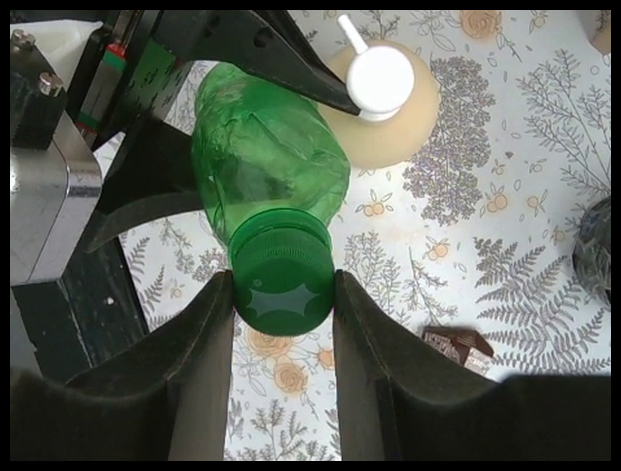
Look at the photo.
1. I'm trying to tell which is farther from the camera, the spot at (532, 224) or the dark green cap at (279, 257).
The spot at (532, 224).
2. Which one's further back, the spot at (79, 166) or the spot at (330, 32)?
The spot at (330, 32).
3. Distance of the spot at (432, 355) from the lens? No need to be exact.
3in.
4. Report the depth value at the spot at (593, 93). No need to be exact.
15in.
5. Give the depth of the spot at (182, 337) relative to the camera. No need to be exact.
4in.
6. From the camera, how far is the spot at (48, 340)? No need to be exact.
19in.
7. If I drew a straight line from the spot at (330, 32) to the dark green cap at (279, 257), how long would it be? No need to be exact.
13in.
